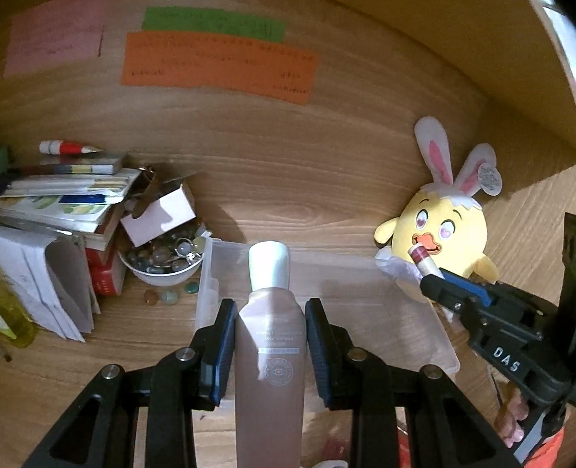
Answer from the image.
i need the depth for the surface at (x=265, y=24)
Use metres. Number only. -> 0.196
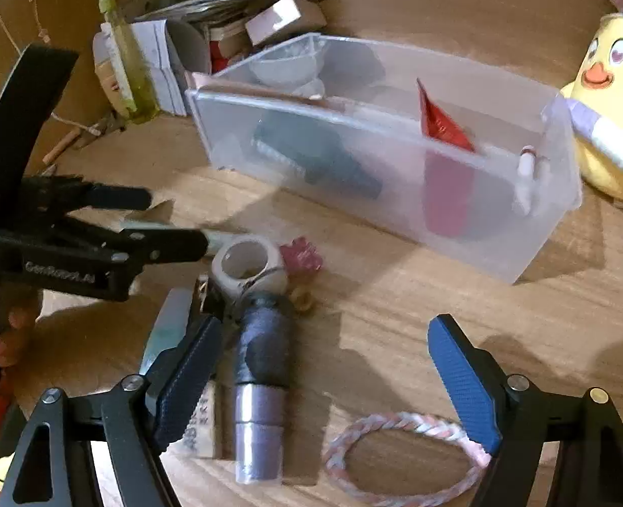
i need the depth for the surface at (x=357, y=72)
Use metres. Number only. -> 0.277
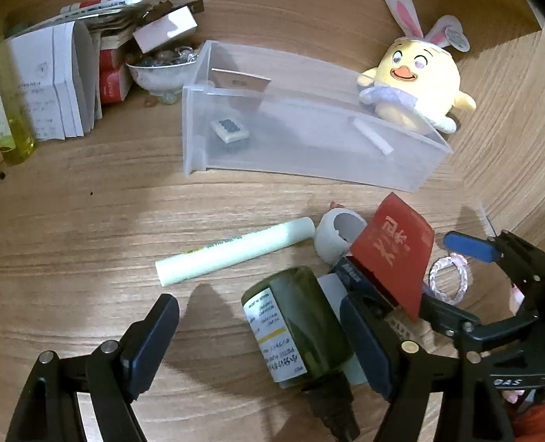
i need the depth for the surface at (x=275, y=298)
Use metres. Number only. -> 0.108
